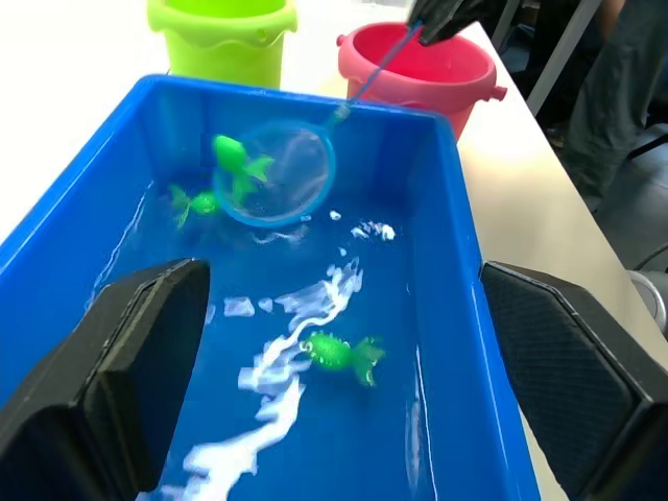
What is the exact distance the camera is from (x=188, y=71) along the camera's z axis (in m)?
0.293

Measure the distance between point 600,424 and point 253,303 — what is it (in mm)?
165

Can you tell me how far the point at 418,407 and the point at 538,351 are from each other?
113 millimetres

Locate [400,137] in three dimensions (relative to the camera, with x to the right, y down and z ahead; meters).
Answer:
(0.041, -0.067, 0.239)

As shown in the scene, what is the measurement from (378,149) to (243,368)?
145mm

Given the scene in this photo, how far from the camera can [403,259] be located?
0.237 metres

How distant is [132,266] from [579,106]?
122.6 centimetres

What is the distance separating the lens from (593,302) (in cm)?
7.1

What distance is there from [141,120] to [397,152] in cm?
14.5

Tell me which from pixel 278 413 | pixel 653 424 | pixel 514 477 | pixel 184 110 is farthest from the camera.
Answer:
pixel 184 110

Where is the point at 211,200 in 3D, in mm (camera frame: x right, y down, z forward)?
(-71, -31, 245)

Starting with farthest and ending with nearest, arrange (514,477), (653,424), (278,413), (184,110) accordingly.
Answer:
(184,110), (278,413), (514,477), (653,424)

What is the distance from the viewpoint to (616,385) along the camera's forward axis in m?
0.058

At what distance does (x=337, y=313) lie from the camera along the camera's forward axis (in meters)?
0.206

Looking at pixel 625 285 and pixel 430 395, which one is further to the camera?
pixel 625 285

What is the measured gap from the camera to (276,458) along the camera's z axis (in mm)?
158

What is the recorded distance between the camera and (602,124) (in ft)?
3.406

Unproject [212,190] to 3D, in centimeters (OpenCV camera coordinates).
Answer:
(-7.4, -3.9, 25.7)

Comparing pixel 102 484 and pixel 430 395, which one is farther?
pixel 430 395

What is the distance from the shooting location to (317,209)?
25.7cm

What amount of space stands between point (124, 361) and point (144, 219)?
0.193 m

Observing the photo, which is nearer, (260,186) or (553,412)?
(553,412)

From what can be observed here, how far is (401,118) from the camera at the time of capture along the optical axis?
0.763 ft
